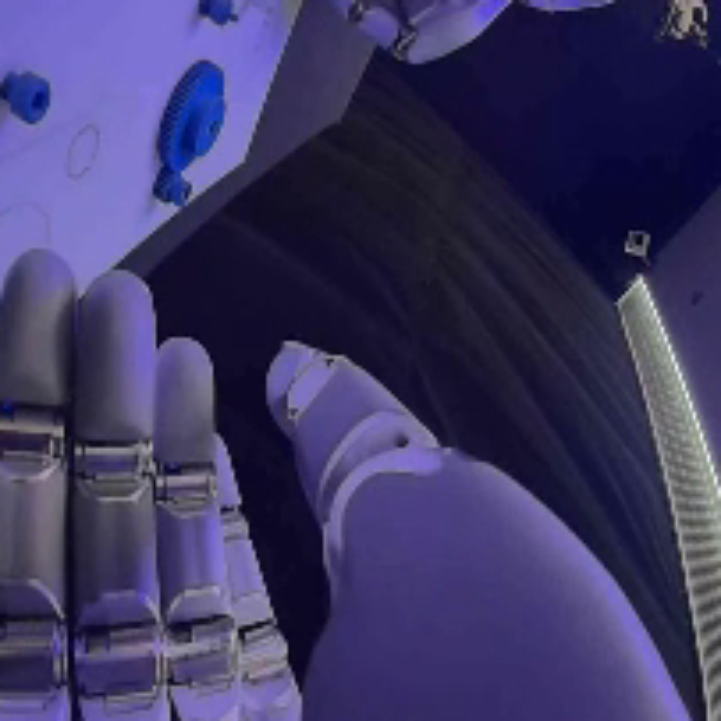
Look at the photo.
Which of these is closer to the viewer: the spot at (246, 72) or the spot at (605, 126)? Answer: the spot at (246, 72)
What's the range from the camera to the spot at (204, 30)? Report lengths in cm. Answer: roughly 27 centimetres
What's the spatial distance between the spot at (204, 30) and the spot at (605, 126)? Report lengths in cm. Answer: roughly 289 centimetres
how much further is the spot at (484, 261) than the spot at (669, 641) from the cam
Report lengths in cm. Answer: roughly 44 centimetres
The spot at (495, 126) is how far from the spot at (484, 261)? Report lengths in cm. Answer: roughly 126 centimetres
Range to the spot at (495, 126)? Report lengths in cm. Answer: roughly 261 centimetres
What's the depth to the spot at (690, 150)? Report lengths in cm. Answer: roughly 253 centimetres
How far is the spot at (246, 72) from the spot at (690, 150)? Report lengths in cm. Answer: roughly 312 centimetres
